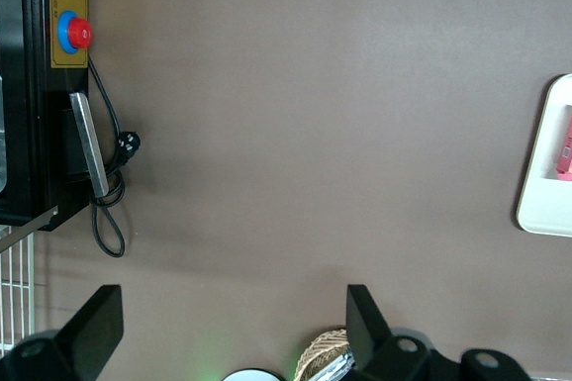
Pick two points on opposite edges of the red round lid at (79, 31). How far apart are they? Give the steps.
Physical size ≈ 4.1 cm
Edge pixels: (79, 18), (79, 48)
Size in the image = 48 - 18 = 30 px
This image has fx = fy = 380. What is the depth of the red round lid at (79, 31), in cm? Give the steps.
Depth = focal length * physical size / size in the image = 380 * 4.1 / 30 = 51.9 cm
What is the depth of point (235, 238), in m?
0.65
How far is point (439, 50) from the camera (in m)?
0.57
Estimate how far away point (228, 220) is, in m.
0.65
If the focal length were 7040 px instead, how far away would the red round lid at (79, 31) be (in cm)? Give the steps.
Depth = focal length * physical size / size in the image = 7040 * 4.1 / 30 = 962.1 cm
